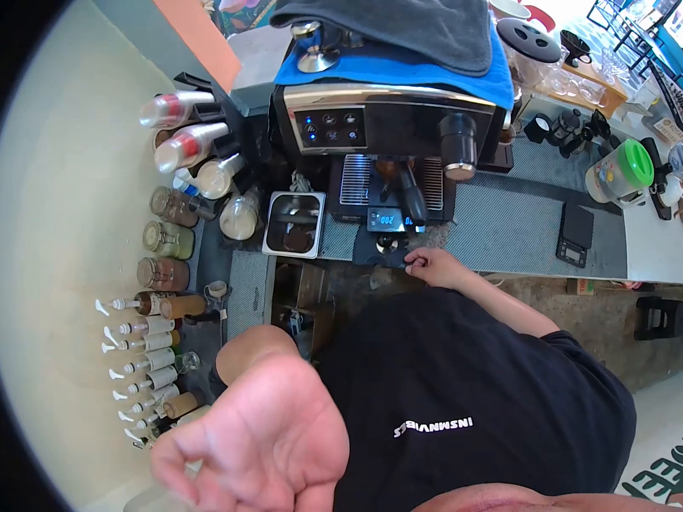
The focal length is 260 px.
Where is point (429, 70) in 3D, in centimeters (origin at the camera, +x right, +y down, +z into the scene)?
(9.3, -21.9, 23.9)

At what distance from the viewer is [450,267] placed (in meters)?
0.500

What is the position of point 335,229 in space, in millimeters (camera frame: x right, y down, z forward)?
(-18, -75, 762)

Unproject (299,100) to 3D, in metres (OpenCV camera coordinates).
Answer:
(-0.061, -0.195, 0.290)

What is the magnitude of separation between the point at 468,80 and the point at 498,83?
0.039 meters

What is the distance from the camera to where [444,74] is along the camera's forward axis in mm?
233

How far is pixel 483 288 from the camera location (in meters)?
0.451

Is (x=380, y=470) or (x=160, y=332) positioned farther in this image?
(x=160, y=332)

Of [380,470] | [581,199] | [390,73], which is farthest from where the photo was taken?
[581,199]

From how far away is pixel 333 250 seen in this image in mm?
756

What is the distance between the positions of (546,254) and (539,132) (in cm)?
42.2

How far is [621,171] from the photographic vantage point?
399 millimetres

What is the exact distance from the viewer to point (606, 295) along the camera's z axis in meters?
1.176

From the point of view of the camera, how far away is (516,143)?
0.644 metres

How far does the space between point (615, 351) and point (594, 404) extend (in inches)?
73.01

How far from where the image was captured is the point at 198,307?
2.415ft

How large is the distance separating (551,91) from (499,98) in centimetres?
59.5

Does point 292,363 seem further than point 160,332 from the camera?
No

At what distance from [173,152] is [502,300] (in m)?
0.675

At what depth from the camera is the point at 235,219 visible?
61.2 centimetres

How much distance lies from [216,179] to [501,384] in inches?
26.76

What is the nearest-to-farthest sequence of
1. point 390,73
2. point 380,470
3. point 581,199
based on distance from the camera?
1. point 380,470
2. point 390,73
3. point 581,199

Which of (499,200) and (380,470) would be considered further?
(499,200)
